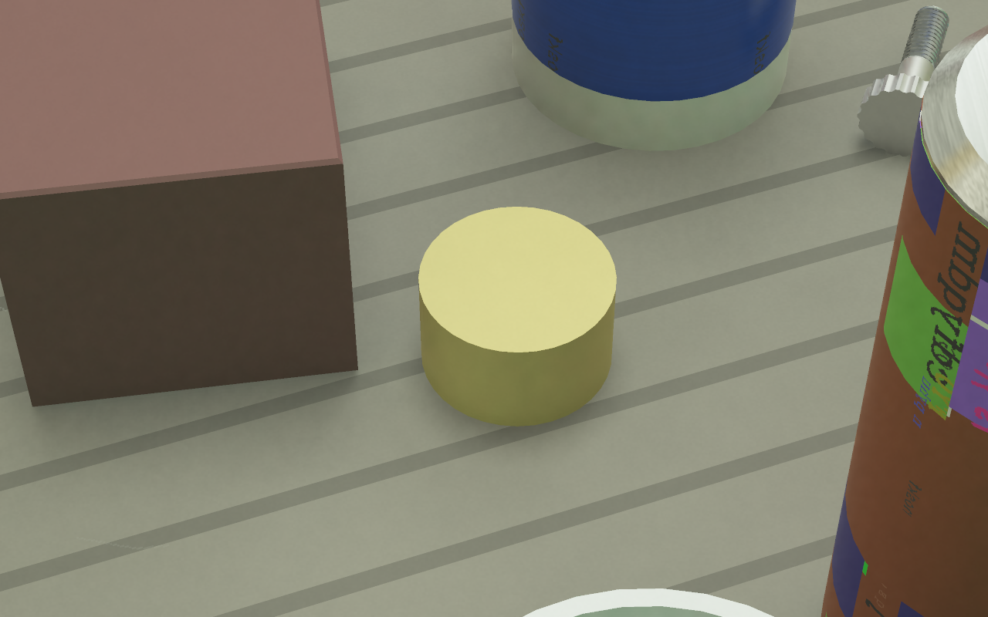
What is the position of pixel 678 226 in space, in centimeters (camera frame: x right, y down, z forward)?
(4.0, -1.8, 46.9)

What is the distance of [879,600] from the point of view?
359 mm

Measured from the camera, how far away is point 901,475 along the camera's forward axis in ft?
1.103

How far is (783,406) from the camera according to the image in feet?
1.429

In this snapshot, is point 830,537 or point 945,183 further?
point 830,537

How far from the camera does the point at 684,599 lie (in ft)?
1.012

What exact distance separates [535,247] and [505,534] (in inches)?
2.30

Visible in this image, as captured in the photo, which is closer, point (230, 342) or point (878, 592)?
point (878, 592)

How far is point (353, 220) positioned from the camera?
1.542 ft

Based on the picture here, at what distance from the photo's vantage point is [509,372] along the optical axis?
1.378 feet

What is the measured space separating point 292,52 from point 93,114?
0.131 ft

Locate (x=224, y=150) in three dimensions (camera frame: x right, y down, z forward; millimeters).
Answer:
(-49, -29, 399)

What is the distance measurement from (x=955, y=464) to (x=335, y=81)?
218 millimetres

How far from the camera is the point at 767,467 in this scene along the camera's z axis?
16.75 inches

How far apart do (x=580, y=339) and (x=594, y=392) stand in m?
0.021

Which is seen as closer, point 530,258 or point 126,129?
point 126,129

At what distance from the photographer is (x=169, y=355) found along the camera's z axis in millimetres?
429
